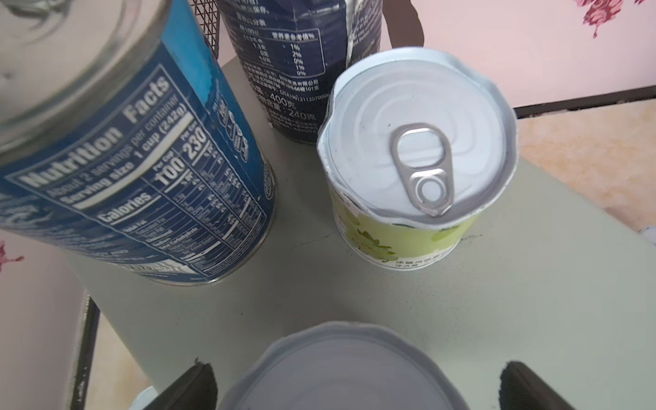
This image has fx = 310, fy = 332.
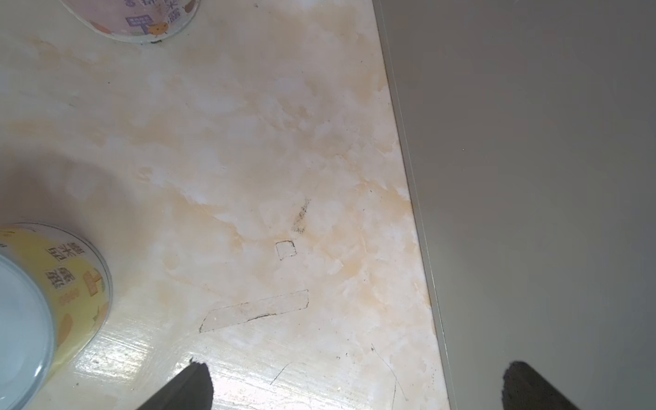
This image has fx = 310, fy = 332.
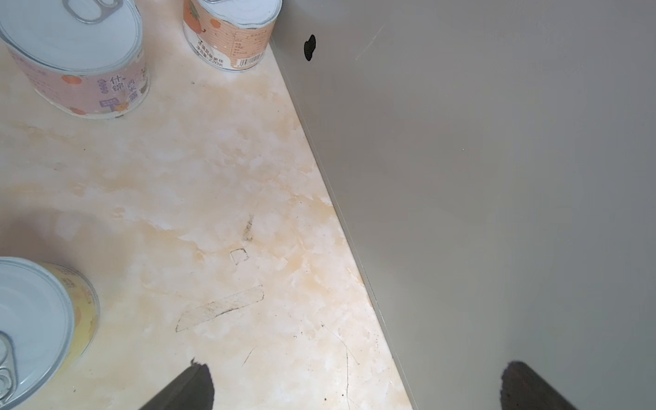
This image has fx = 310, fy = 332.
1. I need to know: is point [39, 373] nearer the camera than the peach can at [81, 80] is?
Yes
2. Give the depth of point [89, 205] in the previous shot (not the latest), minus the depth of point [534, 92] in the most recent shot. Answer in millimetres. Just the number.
52
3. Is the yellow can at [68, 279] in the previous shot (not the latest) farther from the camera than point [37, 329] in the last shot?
No
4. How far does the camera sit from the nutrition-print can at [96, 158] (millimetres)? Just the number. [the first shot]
77
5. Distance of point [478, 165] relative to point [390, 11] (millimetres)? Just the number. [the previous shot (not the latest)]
121
